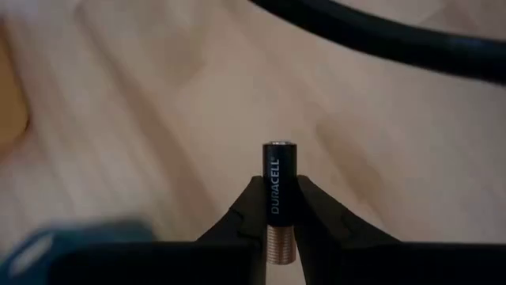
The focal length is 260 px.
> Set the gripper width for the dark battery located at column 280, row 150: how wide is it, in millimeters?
12 millimeters
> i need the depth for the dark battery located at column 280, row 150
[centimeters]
9.6 centimeters
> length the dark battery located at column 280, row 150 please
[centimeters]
3.2 centimeters
